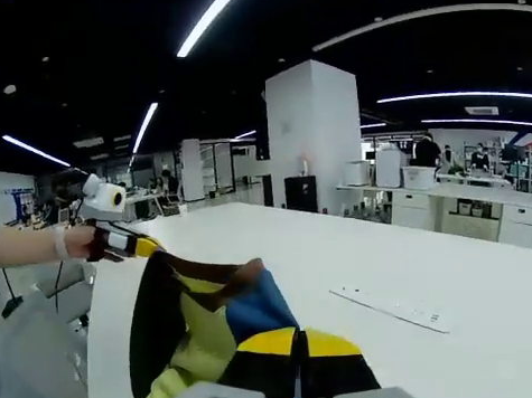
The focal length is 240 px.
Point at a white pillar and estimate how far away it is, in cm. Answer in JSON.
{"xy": [311, 98], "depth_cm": 274.9}
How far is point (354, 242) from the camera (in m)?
0.859
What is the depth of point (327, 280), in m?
0.602
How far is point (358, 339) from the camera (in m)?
0.374
